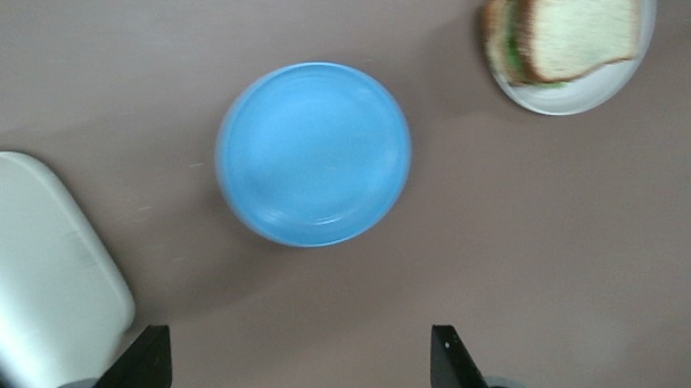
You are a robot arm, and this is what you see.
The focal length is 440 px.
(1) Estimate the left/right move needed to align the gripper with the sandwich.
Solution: right by 0.233 m
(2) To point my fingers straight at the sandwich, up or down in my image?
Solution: up
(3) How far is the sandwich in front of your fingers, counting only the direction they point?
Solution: 0.273 m
